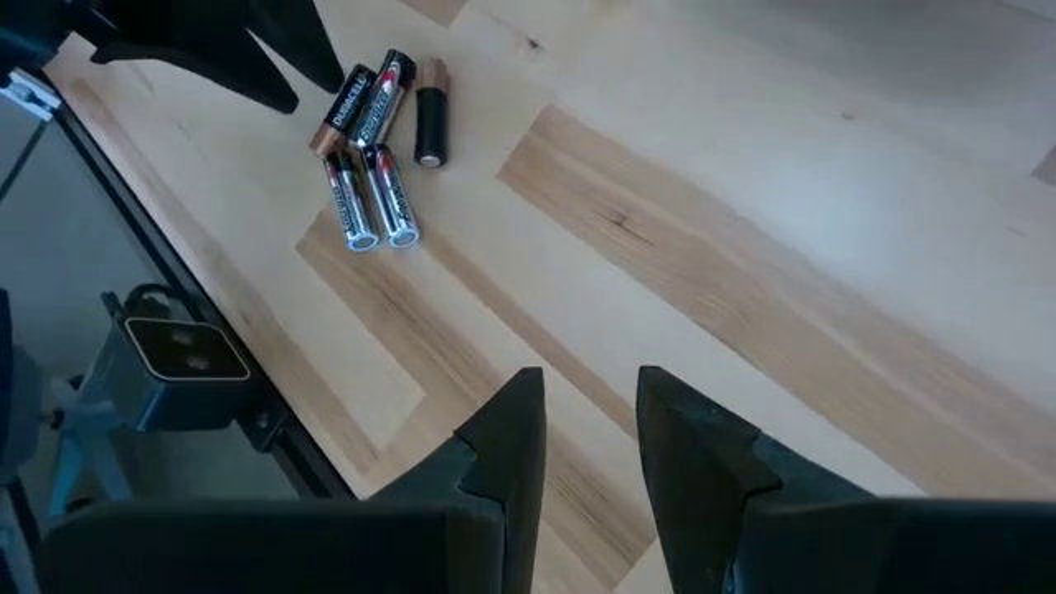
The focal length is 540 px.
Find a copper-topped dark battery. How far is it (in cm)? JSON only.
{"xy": [332, 137], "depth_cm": 25.4}
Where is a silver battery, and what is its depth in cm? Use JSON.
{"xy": [360, 238], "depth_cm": 23.8}
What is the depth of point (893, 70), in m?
0.172
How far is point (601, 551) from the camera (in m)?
0.180
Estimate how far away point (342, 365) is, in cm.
24.2
